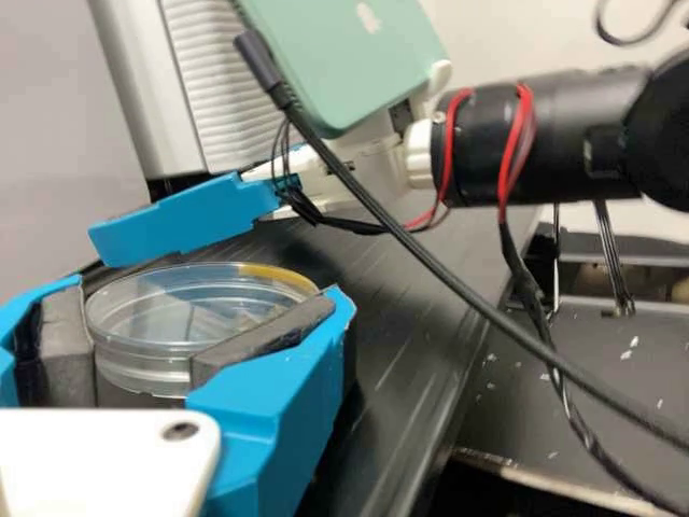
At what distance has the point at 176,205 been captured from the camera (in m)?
0.289

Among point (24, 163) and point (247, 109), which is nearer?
point (24, 163)

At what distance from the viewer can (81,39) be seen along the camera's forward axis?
1.351 feet

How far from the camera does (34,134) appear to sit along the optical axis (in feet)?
1.238

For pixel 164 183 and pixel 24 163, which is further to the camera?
pixel 164 183

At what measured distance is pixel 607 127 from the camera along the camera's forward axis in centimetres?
18.3

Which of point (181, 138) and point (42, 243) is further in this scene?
point (181, 138)

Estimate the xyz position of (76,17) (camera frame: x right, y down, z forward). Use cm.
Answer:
(-22.2, -19.9, 40.8)

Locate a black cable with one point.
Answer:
(398, 231)

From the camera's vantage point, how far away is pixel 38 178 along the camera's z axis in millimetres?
380

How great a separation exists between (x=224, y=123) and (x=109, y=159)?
0.110 metres

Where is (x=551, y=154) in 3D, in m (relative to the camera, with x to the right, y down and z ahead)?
(0.085, -0.040, 0.196)

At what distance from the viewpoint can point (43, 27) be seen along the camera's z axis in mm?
382

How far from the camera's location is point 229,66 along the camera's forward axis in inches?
18.12

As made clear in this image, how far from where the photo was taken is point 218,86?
46.1 centimetres

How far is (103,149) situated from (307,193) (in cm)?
26.2

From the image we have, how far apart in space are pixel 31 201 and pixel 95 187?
59 mm

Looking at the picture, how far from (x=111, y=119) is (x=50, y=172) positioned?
0.267 feet
